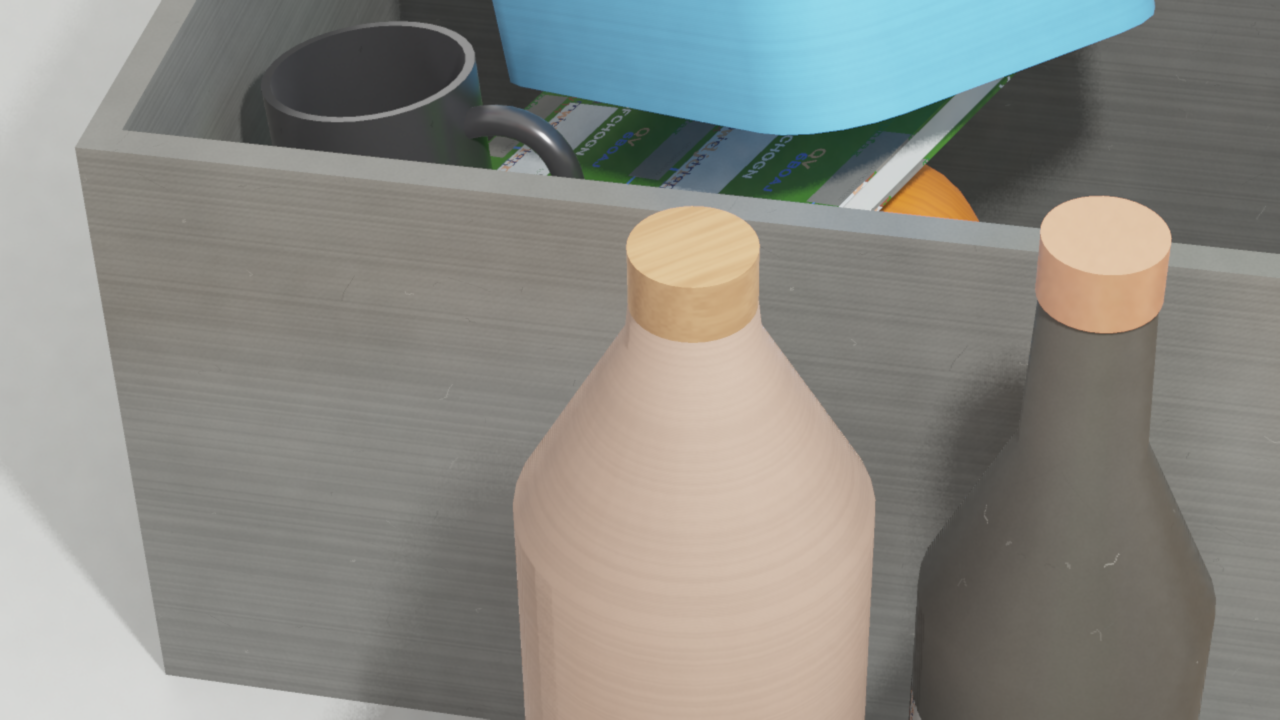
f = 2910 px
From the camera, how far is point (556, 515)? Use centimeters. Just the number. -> 68.4
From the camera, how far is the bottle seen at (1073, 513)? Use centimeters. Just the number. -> 70.4
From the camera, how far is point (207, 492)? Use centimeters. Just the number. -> 92.5
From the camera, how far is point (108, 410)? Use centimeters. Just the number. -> 109.1
